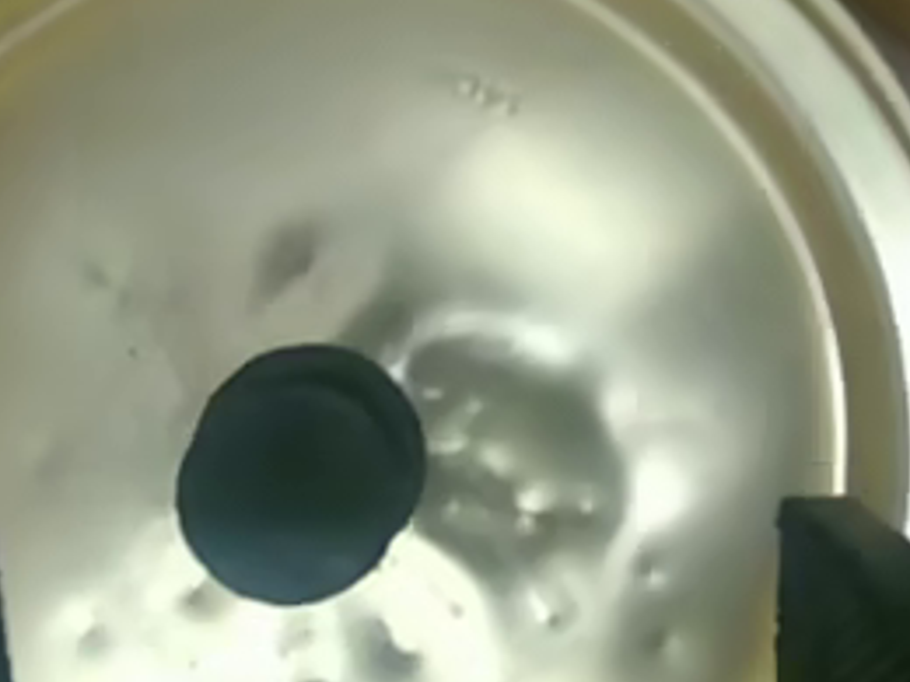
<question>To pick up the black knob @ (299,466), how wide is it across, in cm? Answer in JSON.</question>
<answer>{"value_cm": 2.5}</answer>
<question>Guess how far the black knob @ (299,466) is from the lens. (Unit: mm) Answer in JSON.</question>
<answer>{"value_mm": 141}</answer>
